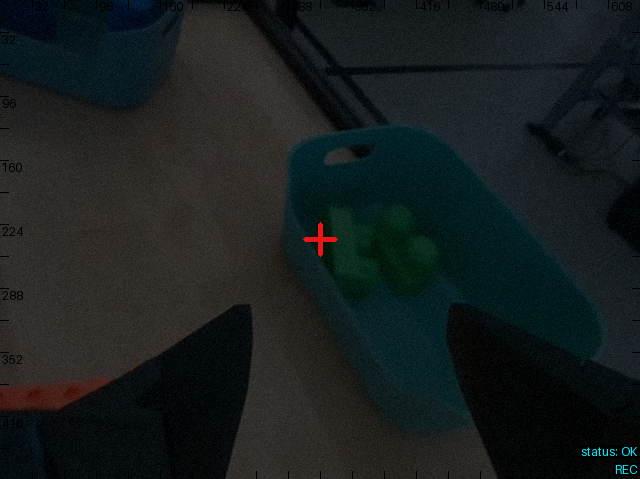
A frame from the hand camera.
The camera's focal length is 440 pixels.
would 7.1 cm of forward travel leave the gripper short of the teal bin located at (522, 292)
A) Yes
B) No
A)
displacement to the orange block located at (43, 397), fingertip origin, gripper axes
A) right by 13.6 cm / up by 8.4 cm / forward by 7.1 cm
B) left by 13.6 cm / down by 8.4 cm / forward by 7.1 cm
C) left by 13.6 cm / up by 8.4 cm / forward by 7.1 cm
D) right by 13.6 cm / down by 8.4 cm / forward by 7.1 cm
B)
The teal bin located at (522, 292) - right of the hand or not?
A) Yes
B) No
A)
